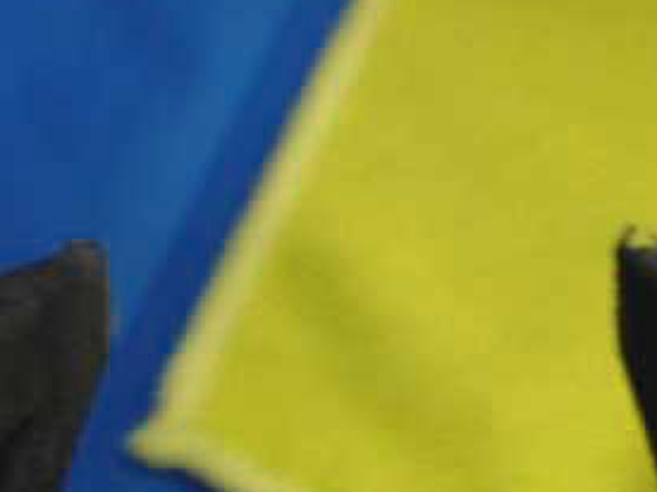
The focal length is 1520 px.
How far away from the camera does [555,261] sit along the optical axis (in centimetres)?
25.5

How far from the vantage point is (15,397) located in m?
0.122

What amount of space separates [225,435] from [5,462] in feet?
0.379

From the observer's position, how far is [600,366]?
0.811 feet

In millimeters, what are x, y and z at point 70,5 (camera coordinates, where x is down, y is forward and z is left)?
(-44, 276, 47)

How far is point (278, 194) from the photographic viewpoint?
261mm

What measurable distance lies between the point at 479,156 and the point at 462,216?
1.2 cm

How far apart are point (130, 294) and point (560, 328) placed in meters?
0.071

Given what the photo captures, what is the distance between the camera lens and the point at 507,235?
0.845 ft

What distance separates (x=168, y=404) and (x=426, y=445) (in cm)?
4.2

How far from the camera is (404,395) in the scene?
246 mm

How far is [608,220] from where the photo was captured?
0.848 feet

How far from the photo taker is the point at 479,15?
277 mm

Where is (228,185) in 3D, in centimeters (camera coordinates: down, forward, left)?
(-1.0, 26.1, 1.7)

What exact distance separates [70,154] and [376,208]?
2.11 inches

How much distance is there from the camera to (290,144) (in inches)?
10.44

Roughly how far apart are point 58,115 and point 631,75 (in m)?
0.102

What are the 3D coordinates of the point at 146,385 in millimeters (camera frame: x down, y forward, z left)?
(23, 246, 29)
